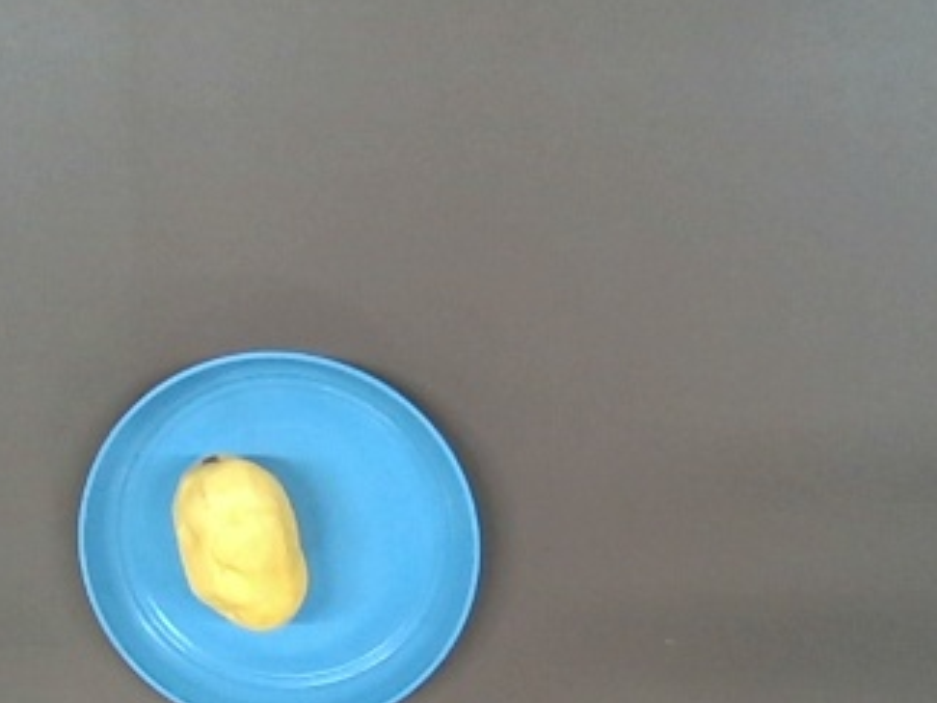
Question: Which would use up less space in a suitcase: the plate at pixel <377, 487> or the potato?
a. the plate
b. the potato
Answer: b

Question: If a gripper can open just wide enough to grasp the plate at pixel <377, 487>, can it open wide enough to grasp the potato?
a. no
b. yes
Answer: b

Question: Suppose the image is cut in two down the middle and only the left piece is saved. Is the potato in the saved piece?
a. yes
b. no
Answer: a

